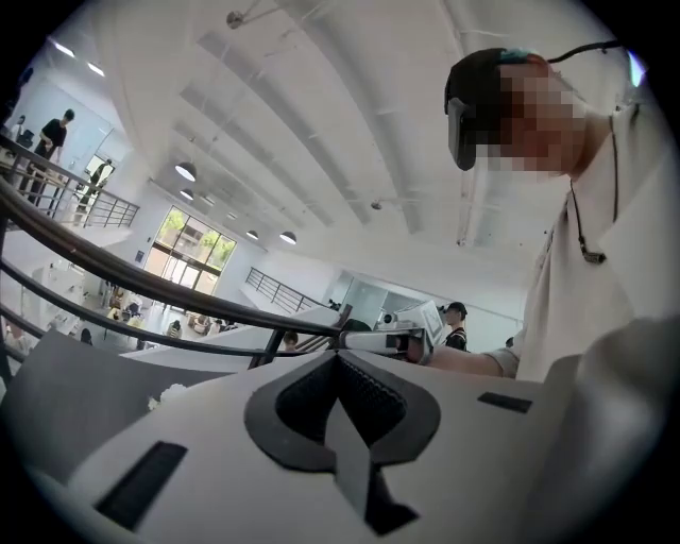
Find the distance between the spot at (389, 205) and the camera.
9.4 feet.
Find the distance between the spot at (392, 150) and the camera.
6.1 feet.
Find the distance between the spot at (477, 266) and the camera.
9.6 feet.
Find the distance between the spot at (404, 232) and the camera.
11.3 feet.
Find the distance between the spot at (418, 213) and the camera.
9.0 feet.
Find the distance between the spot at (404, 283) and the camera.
11.4 feet.
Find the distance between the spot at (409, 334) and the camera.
0.8 feet.
